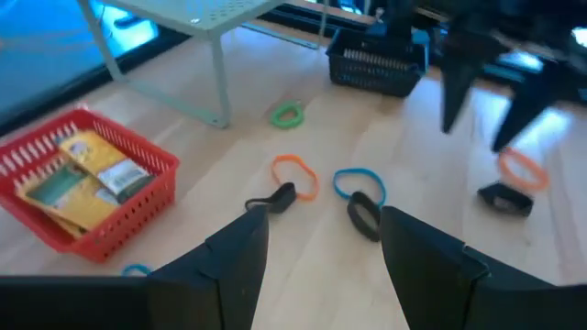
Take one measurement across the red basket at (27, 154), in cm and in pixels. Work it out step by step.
Real size ≈ 15.0 cm
Edges: (12, 141), (147, 222)
Size in the image = sqrt((147 - 12)^2 + (222 - 141)^2) = 157 px
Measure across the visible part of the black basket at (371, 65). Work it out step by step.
Real size ≈ 14.4 cm
Edges: (329, 55), (424, 72)
Size in the image = sqrt((424 - 329)^2 + (72 - 55)^2) = 97 px
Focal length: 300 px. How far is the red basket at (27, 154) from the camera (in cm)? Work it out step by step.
Depth = focal length * real size / size in the image = 300 * 15.0 / 157 = 28.7 cm
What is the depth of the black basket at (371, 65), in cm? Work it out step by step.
Depth = focal length * real size / size in the image = 300 * 14.4 / 97 = 44.5 cm
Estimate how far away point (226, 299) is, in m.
0.06
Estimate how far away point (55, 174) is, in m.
0.29
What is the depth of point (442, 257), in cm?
6.8
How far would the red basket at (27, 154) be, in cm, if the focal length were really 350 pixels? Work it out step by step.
Depth = focal length * real size / size in the image = 350 * 15.0 / 157 = 33.4 cm
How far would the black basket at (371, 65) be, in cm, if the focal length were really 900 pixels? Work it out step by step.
Depth = focal length * real size / size in the image = 900 * 14.4 / 97 = 133.6 cm
